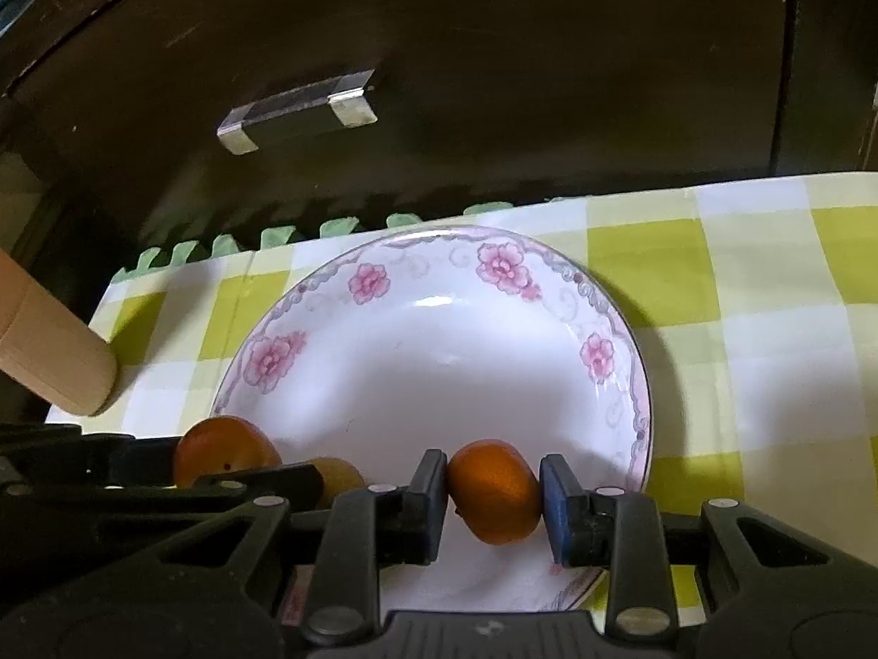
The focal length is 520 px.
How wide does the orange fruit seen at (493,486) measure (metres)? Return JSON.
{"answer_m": 0.021}
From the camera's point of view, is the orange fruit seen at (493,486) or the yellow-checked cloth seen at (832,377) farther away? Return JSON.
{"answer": "yellow-checked cloth"}
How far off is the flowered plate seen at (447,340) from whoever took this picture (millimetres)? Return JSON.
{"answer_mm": 225}
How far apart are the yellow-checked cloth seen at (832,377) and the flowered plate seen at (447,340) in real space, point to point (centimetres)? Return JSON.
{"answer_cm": 16.3}
